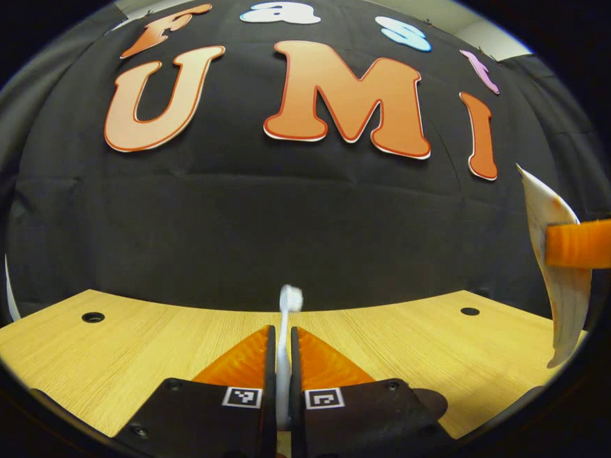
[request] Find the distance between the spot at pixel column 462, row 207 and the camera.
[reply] 503 mm
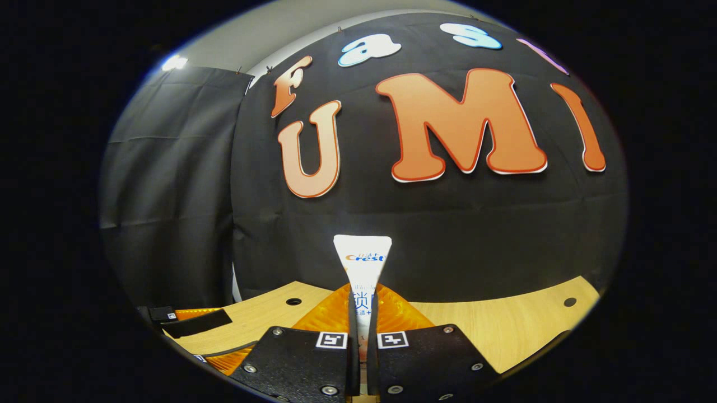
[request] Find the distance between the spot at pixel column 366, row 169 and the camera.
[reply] 435 mm
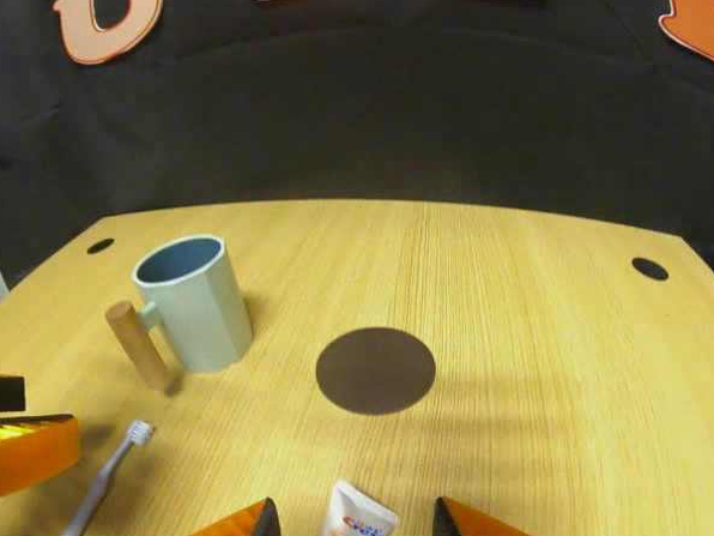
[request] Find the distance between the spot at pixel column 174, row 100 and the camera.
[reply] 511 mm
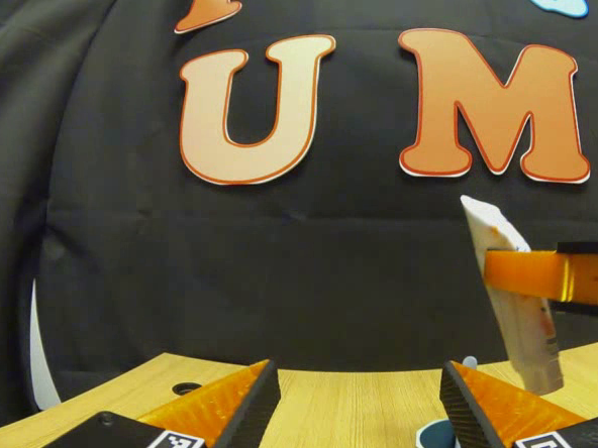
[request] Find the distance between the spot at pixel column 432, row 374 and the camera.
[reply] 504 mm
